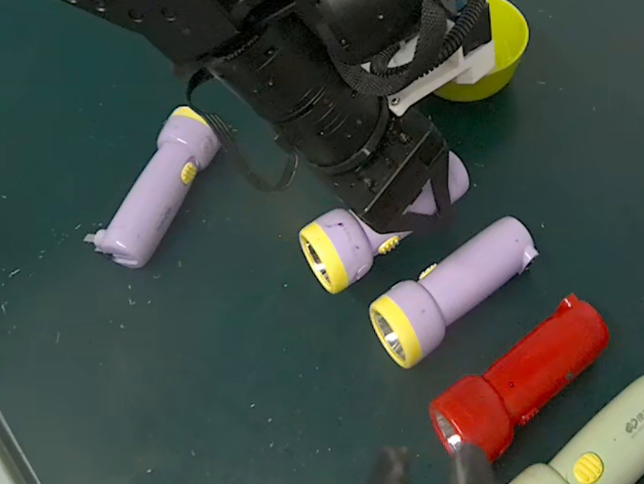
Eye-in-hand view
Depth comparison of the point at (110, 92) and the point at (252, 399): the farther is the point at (110, 92).
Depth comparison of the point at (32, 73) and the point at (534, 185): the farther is the point at (32, 73).
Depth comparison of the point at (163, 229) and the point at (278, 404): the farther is the point at (163, 229).
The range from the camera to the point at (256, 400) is 44 centimetres.
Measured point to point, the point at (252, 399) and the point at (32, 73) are 40 centimetres apart.
